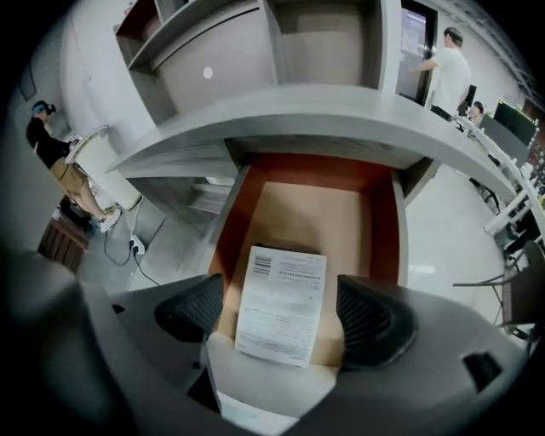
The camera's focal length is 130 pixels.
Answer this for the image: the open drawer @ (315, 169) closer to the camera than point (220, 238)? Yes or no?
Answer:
no
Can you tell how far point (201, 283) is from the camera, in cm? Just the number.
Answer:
6.1
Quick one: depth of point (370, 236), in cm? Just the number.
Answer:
15.0
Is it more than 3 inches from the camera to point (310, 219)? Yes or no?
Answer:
yes
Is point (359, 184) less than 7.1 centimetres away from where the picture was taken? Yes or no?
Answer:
no
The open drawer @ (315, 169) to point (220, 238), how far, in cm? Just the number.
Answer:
14.5
